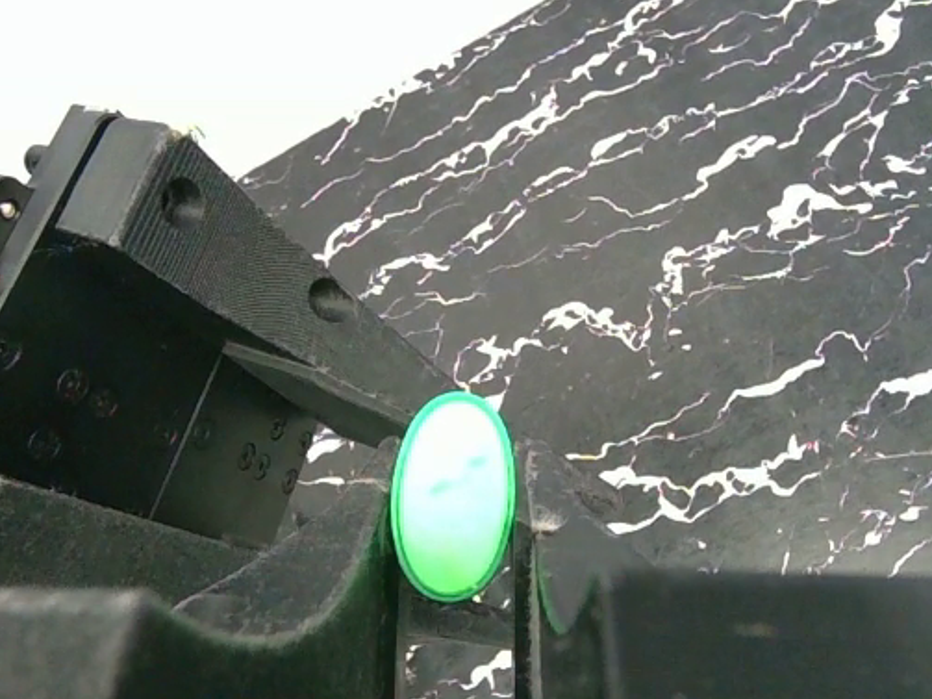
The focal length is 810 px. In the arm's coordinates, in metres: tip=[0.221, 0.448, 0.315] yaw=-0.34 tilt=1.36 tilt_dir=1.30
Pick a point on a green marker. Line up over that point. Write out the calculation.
Green marker: at (456, 486)
Going straight down, the gripper lands at: (662, 655)
Offset right in the picture: about 0.014 m (measured parallel to the ground, though from here the point appears left of the landing spot)
Offset up in the picture: about -0.022 m (measured parallel to the ground, though from here the point appears above the landing spot)
Picture right, in the arm's axes = (cos(yaw), sin(yaw)) = (cos(-0.34), sin(-0.34)) = (0.943, -0.333)
Picture up, in the arm's axes = (-sin(yaw), cos(yaw)) = (0.333, 0.943)
Move = offset right * picture right + offset up * picture up = 0.014 * (0.943, -0.333) + (-0.022) * (0.333, 0.943) = (0.006, -0.025) m
New position = tip + move = (0.221, 0.448) + (0.006, -0.025) = (0.227, 0.423) m
Distance to move = sqrt(0.006^2 + (-0.025)^2) = 0.026 m
Lined up before the move (within 0.02 m)? 0.026 >= 0.02, so no
